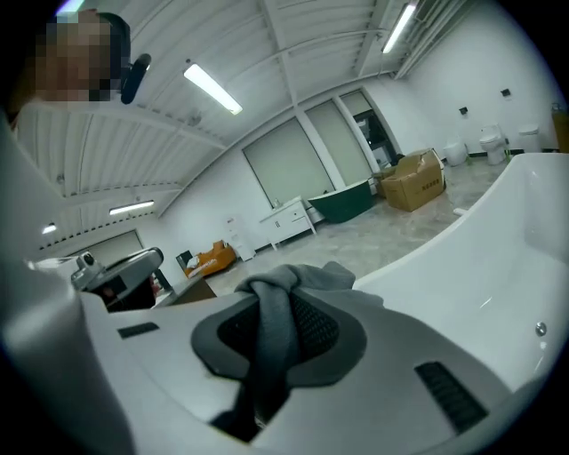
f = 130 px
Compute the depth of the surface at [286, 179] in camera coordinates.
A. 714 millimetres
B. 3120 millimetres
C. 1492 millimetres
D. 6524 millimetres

B. 3120 millimetres

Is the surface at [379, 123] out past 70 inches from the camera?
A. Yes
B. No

A. Yes

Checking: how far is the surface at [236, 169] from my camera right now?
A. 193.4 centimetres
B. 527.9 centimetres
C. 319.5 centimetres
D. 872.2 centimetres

C. 319.5 centimetres

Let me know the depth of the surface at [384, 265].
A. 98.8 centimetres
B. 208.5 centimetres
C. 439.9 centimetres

A. 98.8 centimetres

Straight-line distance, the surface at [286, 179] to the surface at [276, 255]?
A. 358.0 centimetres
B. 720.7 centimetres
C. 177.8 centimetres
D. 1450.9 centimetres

C. 177.8 centimetres

